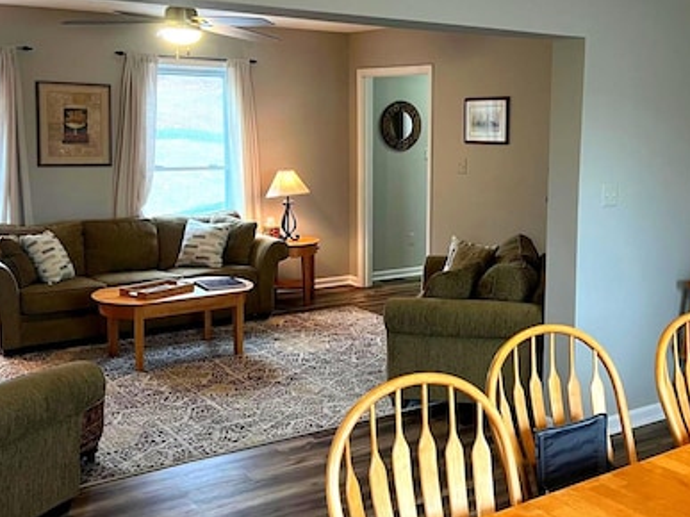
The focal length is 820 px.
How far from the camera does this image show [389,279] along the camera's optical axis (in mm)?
8657

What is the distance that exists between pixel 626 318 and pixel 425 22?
202cm

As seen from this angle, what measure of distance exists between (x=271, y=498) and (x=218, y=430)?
0.86 meters

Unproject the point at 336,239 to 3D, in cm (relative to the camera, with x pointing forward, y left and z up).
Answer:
(845, 8, 20)

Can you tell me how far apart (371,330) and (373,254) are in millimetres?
2088

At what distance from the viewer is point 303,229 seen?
8.22m

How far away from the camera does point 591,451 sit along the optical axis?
2.13 metres

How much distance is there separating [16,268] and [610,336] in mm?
4176

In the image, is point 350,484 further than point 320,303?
No

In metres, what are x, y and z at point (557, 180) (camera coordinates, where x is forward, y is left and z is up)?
(4.15, -1.10, 0.40)

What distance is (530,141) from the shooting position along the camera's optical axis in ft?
19.4

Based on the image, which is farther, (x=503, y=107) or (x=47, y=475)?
(x=503, y=107)

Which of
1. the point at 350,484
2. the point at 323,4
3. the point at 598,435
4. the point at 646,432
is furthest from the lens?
the point at 646,432

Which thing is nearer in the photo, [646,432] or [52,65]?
[646,432]

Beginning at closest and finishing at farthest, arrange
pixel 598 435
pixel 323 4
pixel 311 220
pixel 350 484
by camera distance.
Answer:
pixel 350 484, pixel 598 435, pixel 323 4, pixel 311 220

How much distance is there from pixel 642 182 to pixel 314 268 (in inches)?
173

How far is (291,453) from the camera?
4194mm

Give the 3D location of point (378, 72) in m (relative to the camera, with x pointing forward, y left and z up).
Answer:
(7.78, -0.33, 1.79)

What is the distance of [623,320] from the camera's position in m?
4.34

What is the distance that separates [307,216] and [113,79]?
2.24m

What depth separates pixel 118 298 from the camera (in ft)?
18.8

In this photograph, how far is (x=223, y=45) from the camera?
7549 millimetres

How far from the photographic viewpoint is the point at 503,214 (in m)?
6.25
